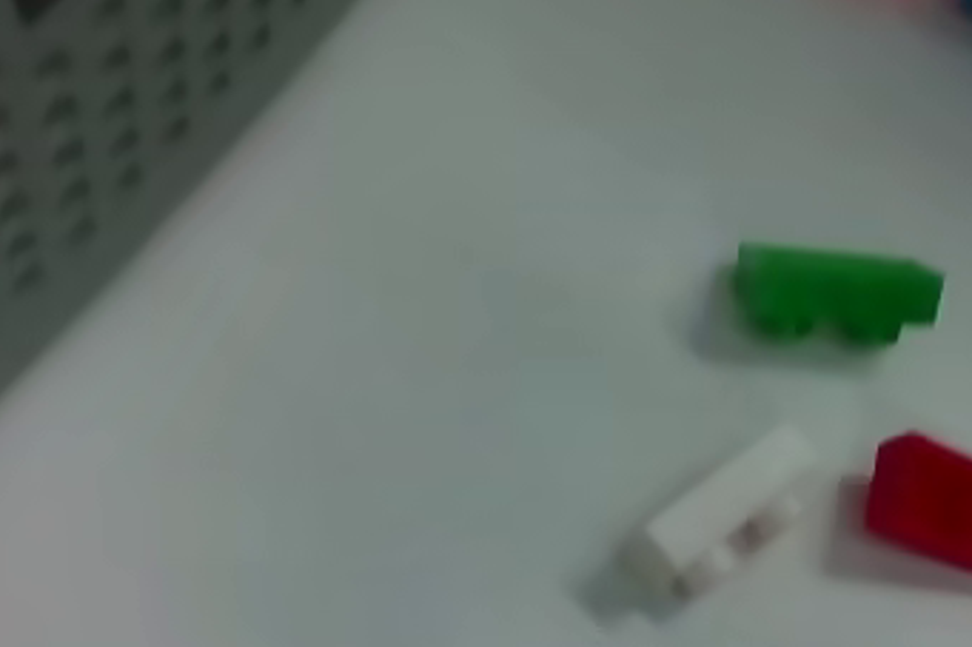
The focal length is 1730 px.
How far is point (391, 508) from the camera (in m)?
0.279
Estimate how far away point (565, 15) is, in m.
0.318
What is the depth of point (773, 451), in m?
0.281
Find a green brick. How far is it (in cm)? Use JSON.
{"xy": [790, 292], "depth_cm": 28.9}
